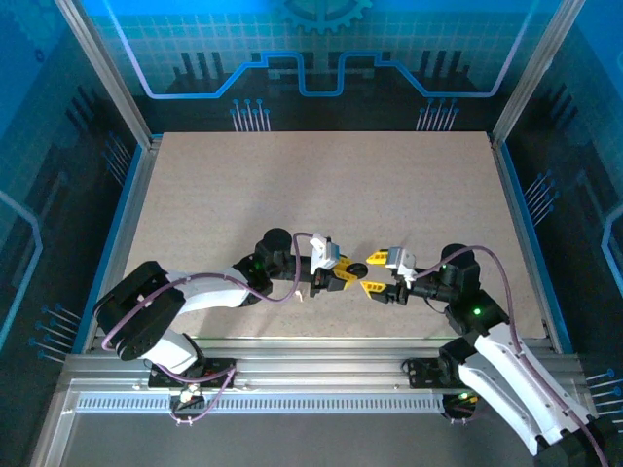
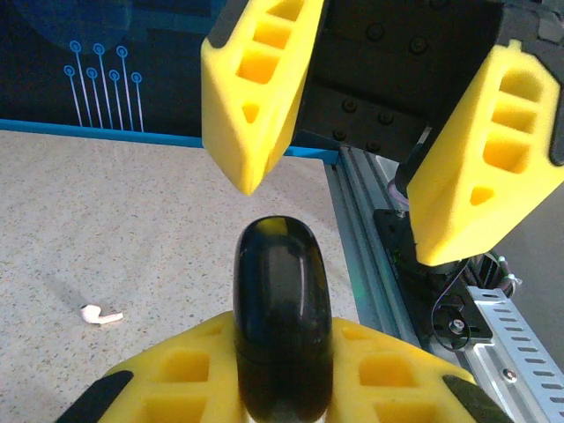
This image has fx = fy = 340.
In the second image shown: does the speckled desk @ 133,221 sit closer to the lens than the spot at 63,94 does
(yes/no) Yes.
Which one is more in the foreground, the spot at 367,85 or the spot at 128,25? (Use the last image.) The spot at 367,85.
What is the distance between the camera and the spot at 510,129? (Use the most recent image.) 3.3 inches.
